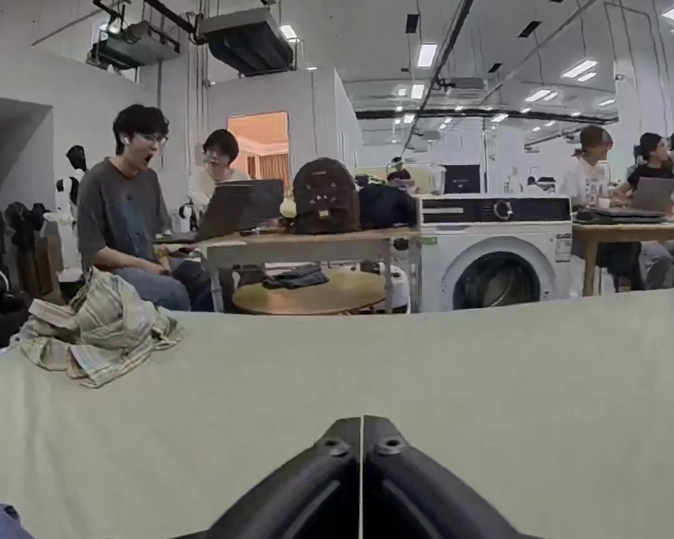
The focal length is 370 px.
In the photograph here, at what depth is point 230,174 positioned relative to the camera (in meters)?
2.105

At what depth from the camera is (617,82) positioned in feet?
15.411

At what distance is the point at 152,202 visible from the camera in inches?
61.71

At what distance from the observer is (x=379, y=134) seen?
7414mm

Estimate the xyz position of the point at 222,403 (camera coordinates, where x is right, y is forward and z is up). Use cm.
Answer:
(-17.1, 50.7, -19.9)

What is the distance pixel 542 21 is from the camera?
19.059ft

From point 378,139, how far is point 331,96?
191.5cm

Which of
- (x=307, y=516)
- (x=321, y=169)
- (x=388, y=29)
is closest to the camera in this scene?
(x=307, y=516)

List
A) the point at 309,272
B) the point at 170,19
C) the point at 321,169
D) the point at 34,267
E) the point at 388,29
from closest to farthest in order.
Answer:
the point at 321,169
the point at 309,272
the point at 34,267
the point at 170,19
the point at 388,29

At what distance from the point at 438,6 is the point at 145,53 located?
215.92 inches

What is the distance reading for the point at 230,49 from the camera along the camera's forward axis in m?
4.668

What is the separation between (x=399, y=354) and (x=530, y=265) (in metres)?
0.832

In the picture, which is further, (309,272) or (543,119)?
(543,119)

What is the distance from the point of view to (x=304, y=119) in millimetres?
5863

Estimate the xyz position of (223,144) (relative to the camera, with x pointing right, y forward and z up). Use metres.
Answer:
(-0.658, 1.966, 0.715)

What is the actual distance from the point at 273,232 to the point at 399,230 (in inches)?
18.58

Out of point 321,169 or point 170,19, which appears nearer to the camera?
point 321,169

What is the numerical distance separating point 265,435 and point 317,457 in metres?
0.386

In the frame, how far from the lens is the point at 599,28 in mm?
4642

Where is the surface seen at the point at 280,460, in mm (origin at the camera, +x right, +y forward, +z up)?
(-66, 379, -218)

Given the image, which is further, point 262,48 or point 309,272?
point 262,48

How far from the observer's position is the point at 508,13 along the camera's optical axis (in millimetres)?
5935

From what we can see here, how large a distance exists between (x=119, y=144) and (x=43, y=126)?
146.81 inches
